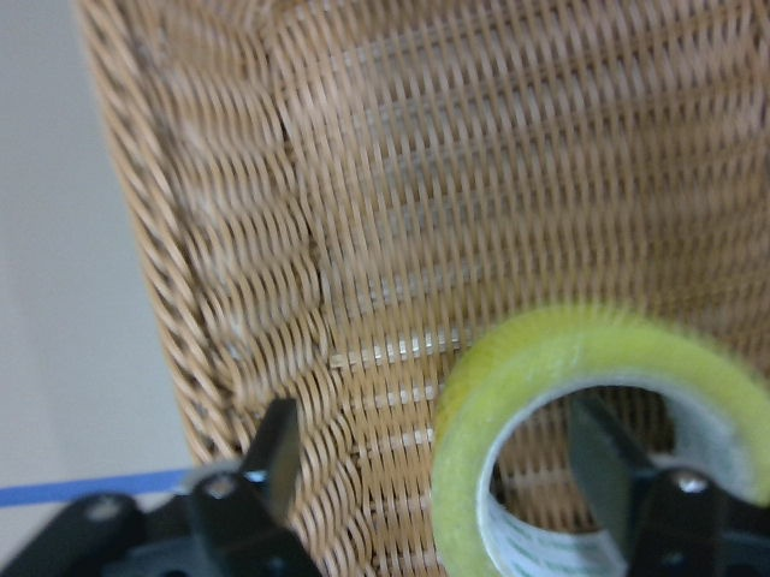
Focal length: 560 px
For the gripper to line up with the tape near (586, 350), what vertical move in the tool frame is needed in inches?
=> Up: 0.6 inches.
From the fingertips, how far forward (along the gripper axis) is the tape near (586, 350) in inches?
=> 0.8 inches.
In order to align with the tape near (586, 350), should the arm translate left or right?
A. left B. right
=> B.
